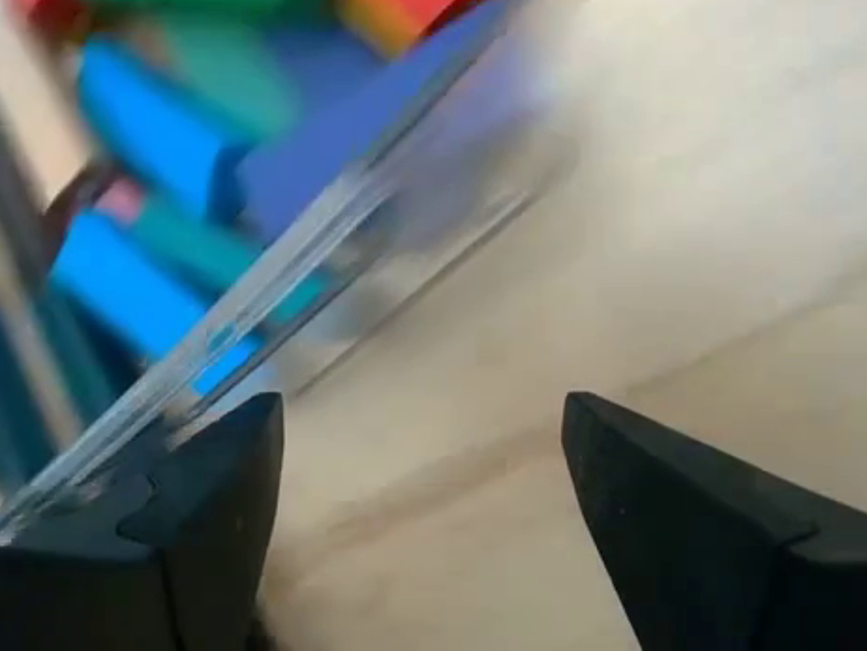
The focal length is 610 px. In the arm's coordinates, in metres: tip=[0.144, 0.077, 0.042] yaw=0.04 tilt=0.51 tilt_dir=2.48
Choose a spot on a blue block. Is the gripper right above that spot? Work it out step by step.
Blue block: at (179, 145)
Spot straight below the gripper: (488, 381)
Error right in the picture ~ -0.085 m
Error up in the picture ~ 0.067 m
Picture right, in the arm's axes = (cos(yaw), sin(yaw)) = (cos(0.04), sin(0.04)) = (0.999, 0.040)
Picture up, in the arm's axes = (-sin(yaw), cos(yaw)) = (-0.040, 0.999)
Move = error right * picture right + error up * picture up = -0.085 * (0.999, 0.040) + 0.067 * (-0.040, 0.999) = (-0.088, 0.064) m
Target = tip + move = (0.144, 0.077) + (-0.088, 0.064) = (0.056, 0.141) m
Distance to move = sqrt((-0.088)**2 + 0.064**2) = 0.109 m
Lined up (within 0.02 m)? 0.109 >= 0.02, so no
